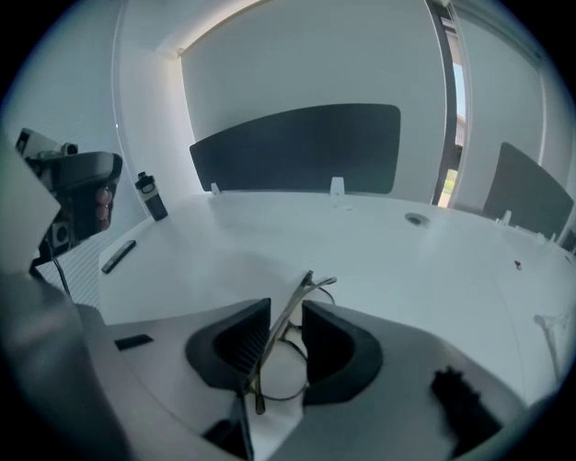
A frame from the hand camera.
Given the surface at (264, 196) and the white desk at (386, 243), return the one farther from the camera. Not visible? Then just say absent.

surface at (264, 196)

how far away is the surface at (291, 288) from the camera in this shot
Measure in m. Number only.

0.184

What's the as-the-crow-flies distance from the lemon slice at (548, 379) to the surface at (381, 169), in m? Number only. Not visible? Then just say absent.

absent

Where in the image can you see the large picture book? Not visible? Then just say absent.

absent

